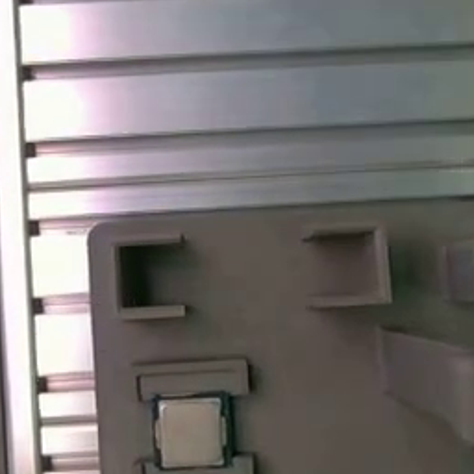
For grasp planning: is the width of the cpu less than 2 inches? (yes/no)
yes
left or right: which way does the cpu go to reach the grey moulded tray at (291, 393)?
right
